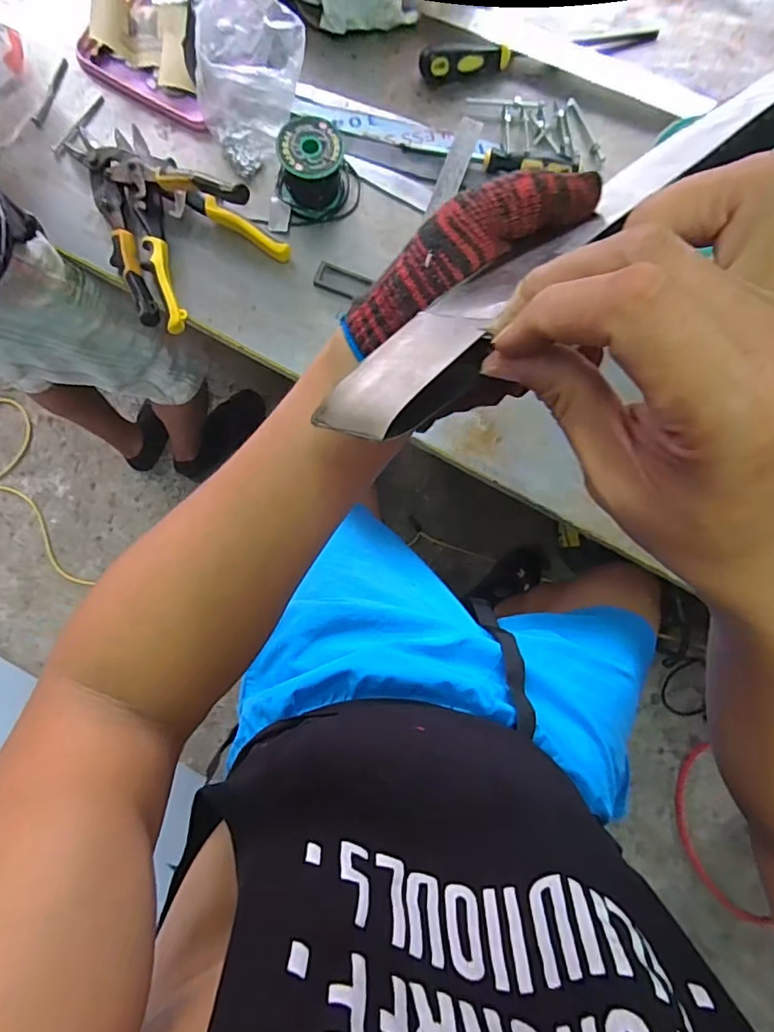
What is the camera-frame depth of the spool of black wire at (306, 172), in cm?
59.2
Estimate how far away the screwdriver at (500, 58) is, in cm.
64.2
